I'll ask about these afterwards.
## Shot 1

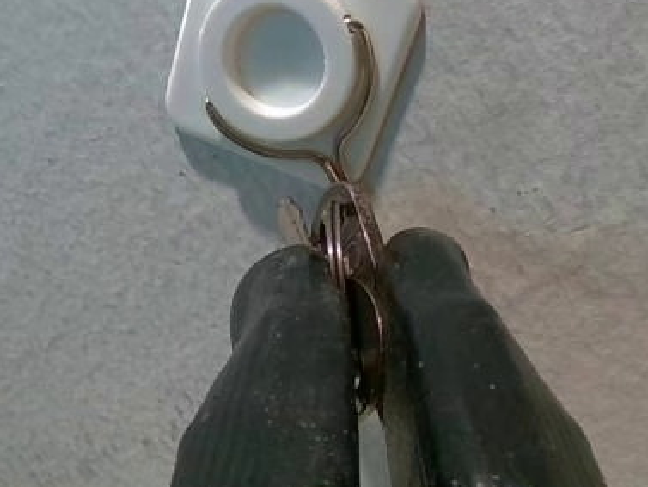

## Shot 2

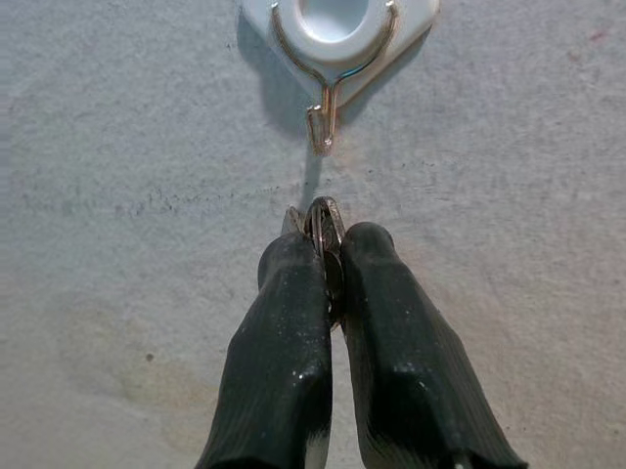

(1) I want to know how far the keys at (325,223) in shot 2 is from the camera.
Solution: 4.6 in from the camera.
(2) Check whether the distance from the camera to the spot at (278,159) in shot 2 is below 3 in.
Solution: No.
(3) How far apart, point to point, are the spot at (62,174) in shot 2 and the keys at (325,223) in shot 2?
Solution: Roughly 4.1 in in a straight line.
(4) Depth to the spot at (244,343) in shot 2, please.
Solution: Its depth is about 2.5 in.
